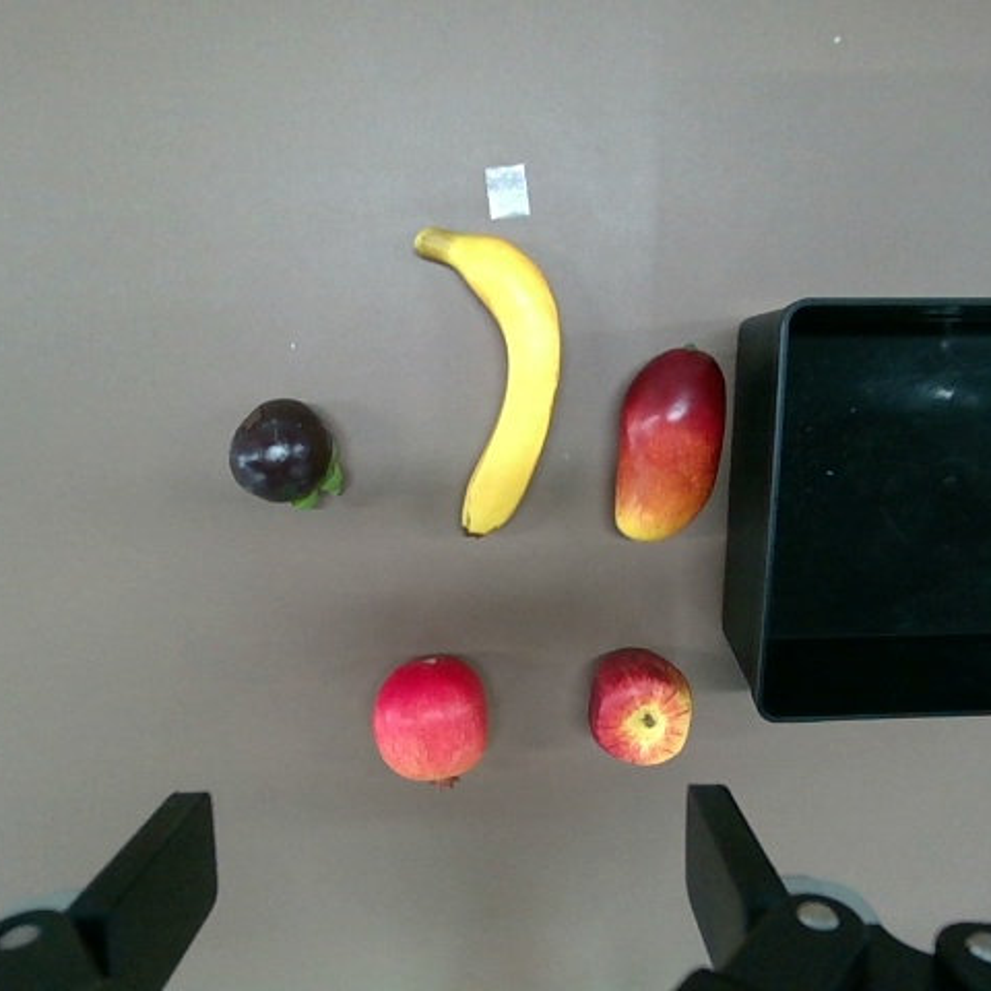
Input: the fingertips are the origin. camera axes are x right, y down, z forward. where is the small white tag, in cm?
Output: [1.0, -25.3, 32.2]
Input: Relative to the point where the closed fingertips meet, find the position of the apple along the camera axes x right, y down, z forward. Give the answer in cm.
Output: [9.6, 6.6, 33.8]
